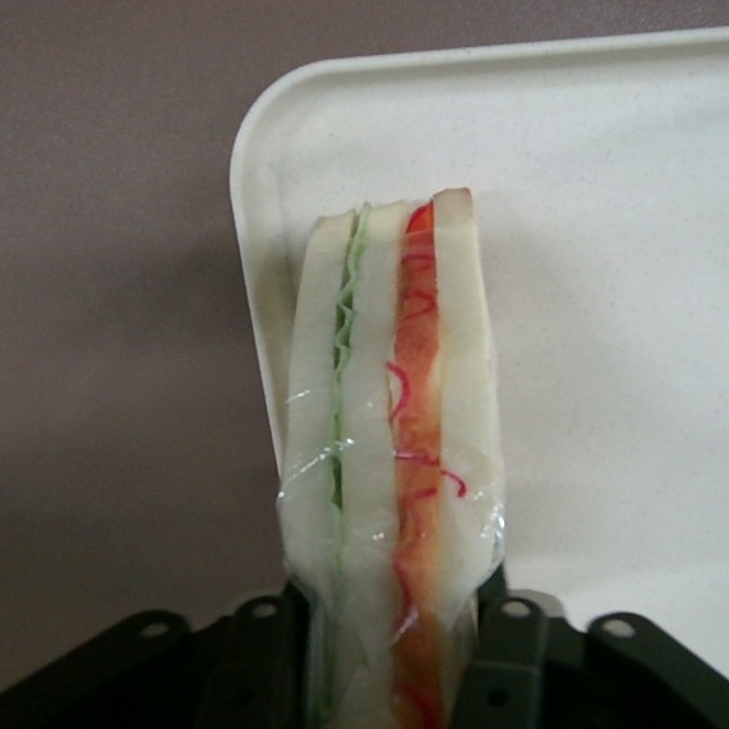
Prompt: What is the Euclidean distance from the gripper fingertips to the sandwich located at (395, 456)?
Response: approx. 48 millimetres

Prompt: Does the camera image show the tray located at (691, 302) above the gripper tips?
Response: yes

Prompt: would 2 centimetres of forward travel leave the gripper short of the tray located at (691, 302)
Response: yes

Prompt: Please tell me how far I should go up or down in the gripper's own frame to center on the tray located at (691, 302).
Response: up 70 millimetres

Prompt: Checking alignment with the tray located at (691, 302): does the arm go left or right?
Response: right

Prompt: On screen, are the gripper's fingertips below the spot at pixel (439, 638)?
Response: no

